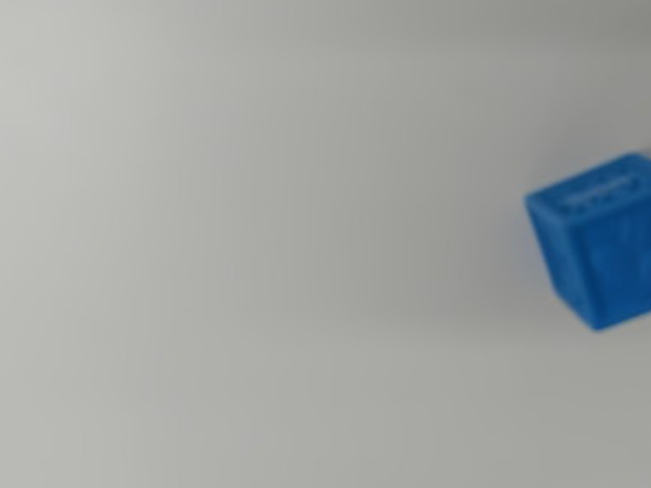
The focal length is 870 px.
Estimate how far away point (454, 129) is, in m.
0.411
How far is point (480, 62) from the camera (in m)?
0.402
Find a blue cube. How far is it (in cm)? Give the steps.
Position in the image: (620, 239)
Opposite edges: (596, 166), (648, 312)
Span in the image = √((648 − 596)² + (312 − 166)²) = 155 px
Real span ≈ 7.3 cm
Depth = focal length × real span ÷ span in the image = 870 × 7.3 ÷ 155 = 41.0 cm
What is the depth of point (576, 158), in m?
0.417
